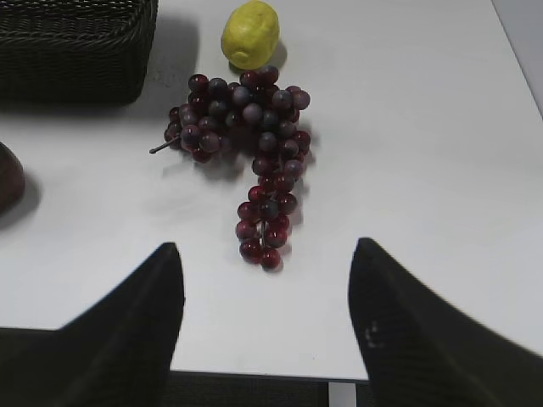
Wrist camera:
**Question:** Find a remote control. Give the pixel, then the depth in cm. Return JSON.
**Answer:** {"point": null, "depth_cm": null}

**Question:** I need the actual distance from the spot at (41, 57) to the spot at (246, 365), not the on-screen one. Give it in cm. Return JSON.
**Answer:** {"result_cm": 35.8}

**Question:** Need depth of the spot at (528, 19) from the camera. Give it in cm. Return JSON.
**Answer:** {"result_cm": 61.6}

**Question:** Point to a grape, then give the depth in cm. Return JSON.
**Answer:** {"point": [268, 142], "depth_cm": 42.0}

